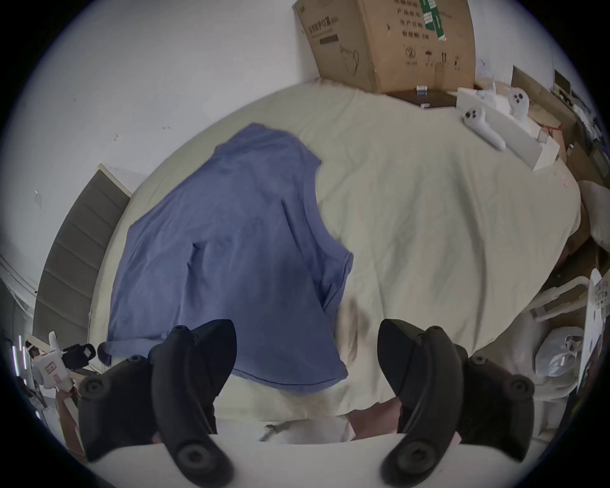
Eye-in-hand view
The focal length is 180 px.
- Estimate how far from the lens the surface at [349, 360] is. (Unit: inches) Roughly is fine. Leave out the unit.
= 5
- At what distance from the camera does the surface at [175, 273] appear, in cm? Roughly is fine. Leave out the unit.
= 26
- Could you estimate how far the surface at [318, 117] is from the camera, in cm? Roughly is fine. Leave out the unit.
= 37
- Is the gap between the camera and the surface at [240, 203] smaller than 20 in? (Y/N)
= Y
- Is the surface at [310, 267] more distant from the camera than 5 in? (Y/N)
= Y
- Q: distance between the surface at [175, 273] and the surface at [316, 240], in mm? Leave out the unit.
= 247
